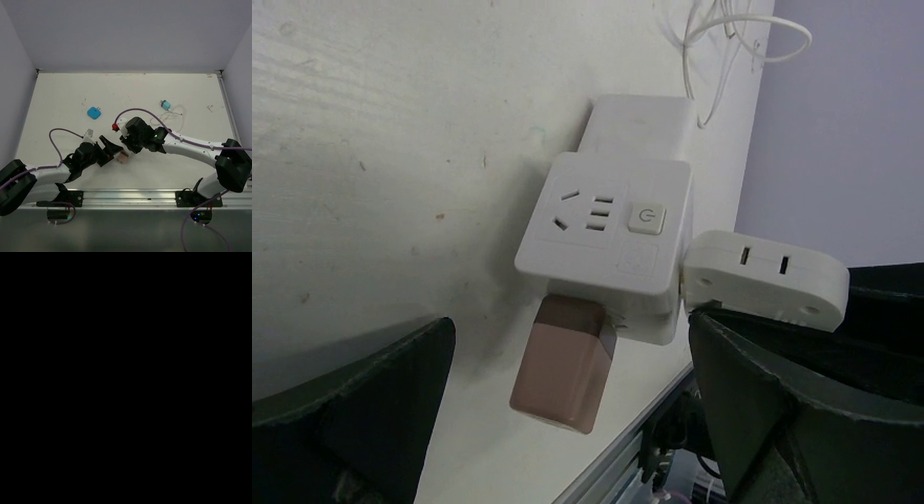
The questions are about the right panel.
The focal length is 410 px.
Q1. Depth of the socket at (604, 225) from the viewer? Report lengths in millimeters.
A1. 153mm

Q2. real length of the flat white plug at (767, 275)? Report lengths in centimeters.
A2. 5cm

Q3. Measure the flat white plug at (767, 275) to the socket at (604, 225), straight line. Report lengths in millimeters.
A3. 59mm

